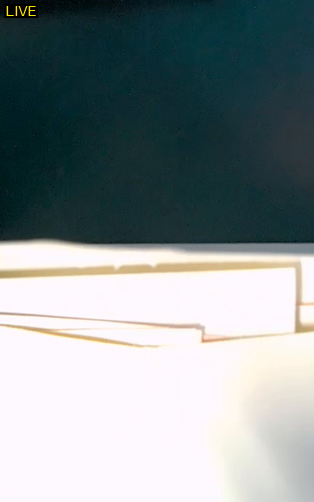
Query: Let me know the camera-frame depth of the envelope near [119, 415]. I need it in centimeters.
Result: 11.0 cm from the camera.
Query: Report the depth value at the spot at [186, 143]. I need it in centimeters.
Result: Maybe 8.2 cm.
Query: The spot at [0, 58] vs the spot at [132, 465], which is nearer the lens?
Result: Should be the spot at [0, 58].
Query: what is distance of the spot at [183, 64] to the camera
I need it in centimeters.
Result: I'd estimate 7.7 cm.
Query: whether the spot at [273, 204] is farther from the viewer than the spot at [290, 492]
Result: no
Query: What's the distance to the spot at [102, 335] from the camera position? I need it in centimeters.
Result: About 10.0 cm.
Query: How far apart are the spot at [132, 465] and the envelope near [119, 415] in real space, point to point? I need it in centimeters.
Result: Close to 2.2 cm.
